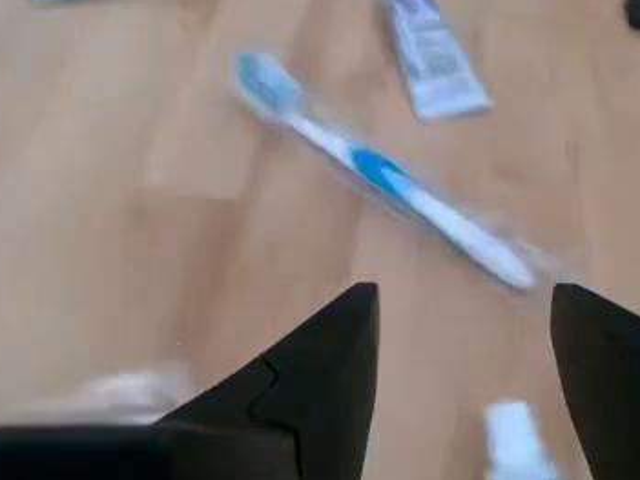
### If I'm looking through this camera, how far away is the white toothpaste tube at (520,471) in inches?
Close to 7.2 inches.

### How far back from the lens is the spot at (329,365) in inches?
I'd say 3.0 inches.

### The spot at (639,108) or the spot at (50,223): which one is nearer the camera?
The closer one is the spot at (50,223).

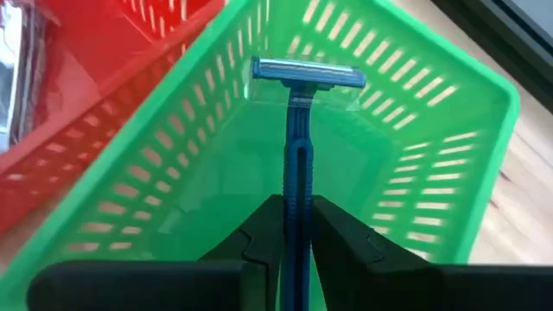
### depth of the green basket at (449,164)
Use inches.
Around 4.7 inches.

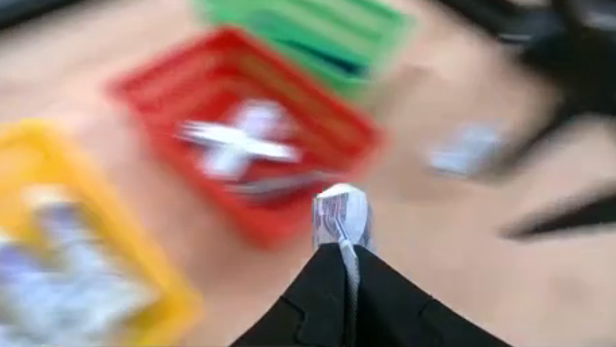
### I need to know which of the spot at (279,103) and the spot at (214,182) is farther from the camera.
The spot at (279,103) is further away.

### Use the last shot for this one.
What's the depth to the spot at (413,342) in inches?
It's roughly 2.4 inches from the lens.

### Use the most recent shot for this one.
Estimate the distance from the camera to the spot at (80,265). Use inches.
I'd estimate 9.3 inches.

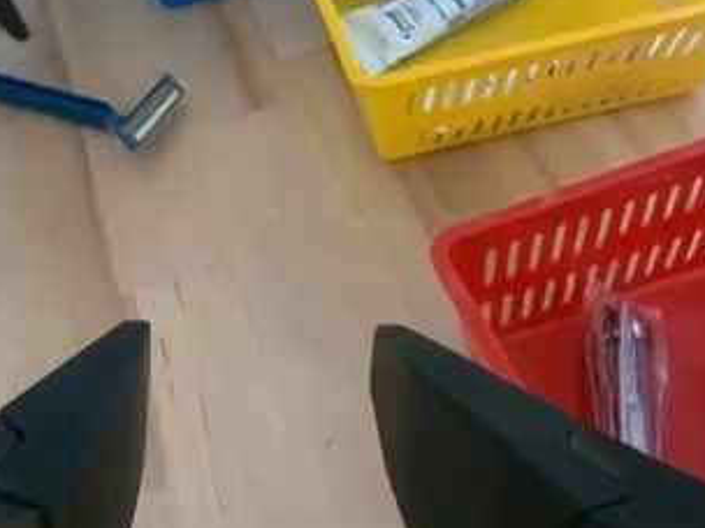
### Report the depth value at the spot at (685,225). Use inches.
I'd estimate 9.7 inches.

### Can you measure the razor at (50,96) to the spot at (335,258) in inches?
Around 5.8 inches.

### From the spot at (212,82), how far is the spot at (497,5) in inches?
Close to 5.0 inches.

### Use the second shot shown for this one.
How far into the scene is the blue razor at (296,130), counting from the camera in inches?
Its depth is about 3.9 inches.

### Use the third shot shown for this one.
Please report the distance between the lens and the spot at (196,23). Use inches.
Its depth is about 16.3 inches.

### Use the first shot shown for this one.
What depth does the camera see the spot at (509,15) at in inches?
The spot at (509,15) sits about 12.3 inches away.

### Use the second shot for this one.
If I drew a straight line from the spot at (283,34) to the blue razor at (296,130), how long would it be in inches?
That's roughly 2.3 inches.

